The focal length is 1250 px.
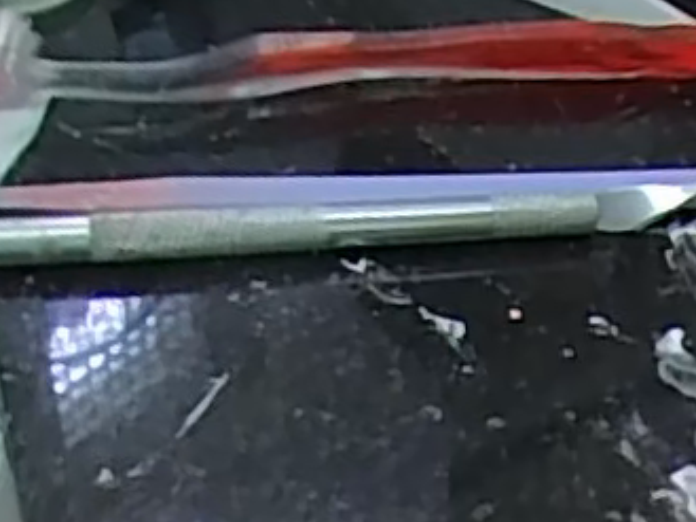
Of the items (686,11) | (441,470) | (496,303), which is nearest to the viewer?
(441,470)

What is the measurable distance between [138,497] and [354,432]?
3.3cm

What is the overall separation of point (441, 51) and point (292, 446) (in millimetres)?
106

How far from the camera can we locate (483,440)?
0.185 meters

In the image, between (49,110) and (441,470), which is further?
(49,110)

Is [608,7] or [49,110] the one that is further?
[608,7]

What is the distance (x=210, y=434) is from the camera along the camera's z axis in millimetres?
184

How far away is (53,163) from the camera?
9.34 inches

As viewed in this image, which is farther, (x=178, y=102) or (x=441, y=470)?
(x=178, y=102)

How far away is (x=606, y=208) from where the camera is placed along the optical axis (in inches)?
8.78

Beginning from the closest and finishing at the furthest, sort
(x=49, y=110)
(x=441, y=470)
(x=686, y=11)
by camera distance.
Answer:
(x=441, y=470), (x=49, y=110), (x=686, y=11)

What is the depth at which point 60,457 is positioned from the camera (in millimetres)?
178

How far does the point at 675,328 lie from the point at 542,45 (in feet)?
0.263

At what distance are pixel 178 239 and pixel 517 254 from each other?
59 millimetres

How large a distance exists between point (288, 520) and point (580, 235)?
0.081m

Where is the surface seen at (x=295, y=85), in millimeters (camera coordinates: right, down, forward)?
(-11, -36, 254)

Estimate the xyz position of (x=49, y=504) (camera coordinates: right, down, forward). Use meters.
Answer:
(-0.041, 0.033, 0.172)

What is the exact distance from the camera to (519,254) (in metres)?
0.220

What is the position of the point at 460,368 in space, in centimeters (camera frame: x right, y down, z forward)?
(1.8, 1.7, 19.7)

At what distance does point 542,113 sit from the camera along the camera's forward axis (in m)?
0.263

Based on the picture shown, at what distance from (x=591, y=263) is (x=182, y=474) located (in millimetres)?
83

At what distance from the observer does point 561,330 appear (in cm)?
20.5

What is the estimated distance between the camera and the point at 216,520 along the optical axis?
172 mm
